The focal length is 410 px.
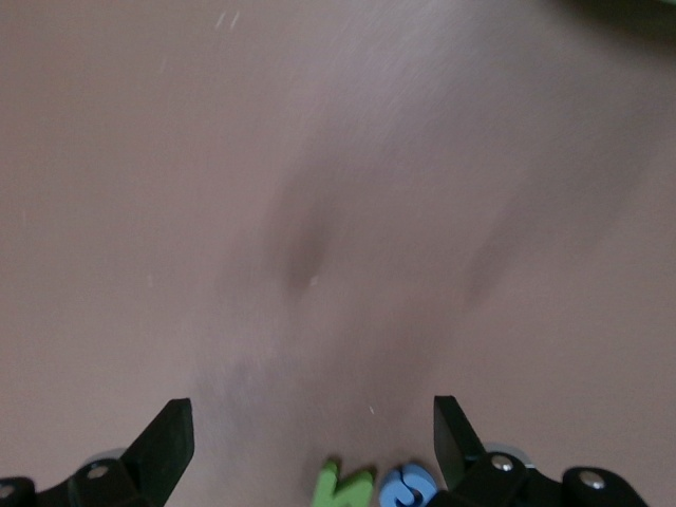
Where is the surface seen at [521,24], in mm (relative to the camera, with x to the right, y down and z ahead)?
(82, -105, 184)

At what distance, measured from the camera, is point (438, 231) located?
0.20 m

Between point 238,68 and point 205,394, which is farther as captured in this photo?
point 205,394

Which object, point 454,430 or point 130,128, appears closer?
point 454,430

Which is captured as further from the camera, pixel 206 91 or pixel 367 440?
pixel 367 440

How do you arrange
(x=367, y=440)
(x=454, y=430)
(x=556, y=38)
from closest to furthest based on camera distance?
1. (x=454, y=430)
2. (x=556, y=38)
3. (x=367, y=440)

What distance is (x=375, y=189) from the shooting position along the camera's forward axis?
0.20 metres

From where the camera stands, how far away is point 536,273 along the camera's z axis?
0.664 ft

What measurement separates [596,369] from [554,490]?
0.441 ft

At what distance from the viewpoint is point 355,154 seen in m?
0.20

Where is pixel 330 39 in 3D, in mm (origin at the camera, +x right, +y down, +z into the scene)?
(-5, -101, 191)

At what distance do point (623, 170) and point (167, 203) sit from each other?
0.22m

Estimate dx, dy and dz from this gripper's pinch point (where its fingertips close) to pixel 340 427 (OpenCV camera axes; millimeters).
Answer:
(11, 35, 60)

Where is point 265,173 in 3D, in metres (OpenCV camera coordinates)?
(-0.037, -0.041, 0.203)

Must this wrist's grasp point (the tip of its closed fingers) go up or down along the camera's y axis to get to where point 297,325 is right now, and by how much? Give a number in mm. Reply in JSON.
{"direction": "up", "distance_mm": 23}

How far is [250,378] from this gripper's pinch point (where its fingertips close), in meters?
0.07

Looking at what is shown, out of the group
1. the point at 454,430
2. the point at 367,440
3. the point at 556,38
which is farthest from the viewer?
the point at 367,440

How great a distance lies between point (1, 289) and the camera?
0.22m

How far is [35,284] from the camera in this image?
0.22 m

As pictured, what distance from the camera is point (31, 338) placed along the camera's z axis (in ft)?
0.75

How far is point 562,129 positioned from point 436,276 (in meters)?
0.09

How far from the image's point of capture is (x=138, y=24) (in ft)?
0.64

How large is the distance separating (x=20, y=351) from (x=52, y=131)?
125 mm

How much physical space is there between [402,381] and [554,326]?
8.2 cm

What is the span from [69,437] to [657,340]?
0.33 m

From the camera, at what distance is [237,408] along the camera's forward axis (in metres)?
0.23

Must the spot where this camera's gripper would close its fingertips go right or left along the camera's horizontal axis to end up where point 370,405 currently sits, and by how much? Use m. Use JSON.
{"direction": "right", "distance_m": 0.027}
